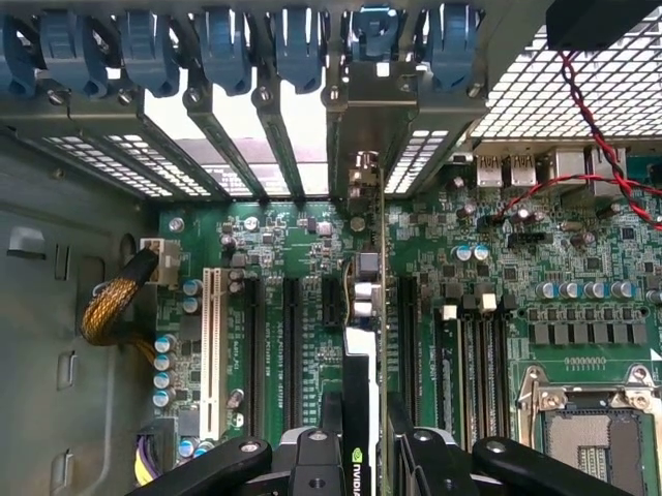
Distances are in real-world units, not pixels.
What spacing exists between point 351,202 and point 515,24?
11.3 centimetres

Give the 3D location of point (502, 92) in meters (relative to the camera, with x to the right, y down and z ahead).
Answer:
(0.064, -0.060, 0.150)

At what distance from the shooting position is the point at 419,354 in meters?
0.22

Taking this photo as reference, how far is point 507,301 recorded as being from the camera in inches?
8.06

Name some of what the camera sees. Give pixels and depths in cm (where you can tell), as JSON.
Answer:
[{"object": "gpu", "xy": [356, 454]}, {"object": "blue clips", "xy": [223, 45], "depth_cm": 10.4}]

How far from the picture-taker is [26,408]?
138 mm

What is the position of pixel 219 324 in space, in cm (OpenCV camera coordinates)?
(-5.7, 3.7, 21.0)

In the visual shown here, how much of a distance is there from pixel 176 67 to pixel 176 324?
14.5 cm

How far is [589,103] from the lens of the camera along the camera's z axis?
0.517 feet

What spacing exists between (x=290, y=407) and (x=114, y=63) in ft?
0.57

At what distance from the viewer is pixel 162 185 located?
193mm

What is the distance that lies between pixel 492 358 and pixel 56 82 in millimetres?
220

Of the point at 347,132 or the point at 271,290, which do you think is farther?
the point at 271,290

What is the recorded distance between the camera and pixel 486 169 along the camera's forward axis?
0.689ft

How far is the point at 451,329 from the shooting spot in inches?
8.56

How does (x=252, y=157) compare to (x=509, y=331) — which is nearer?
(x=252, y=157)

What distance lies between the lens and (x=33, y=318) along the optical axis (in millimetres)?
142

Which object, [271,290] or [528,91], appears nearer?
[528,91]
